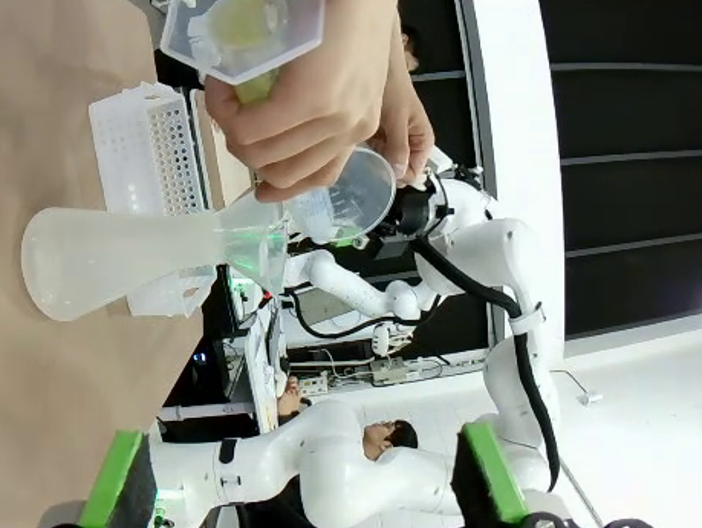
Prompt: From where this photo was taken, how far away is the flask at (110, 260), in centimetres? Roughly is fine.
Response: 41 centimetres

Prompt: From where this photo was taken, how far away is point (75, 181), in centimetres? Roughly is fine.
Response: 53 centimetres

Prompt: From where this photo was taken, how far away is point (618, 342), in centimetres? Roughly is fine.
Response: 507 centimetres

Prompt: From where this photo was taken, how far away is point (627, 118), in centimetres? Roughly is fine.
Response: 446 centimetres

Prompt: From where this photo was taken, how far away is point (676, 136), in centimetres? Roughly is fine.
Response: 456 centimetres

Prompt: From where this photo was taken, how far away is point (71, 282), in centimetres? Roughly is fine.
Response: 42 centimetres

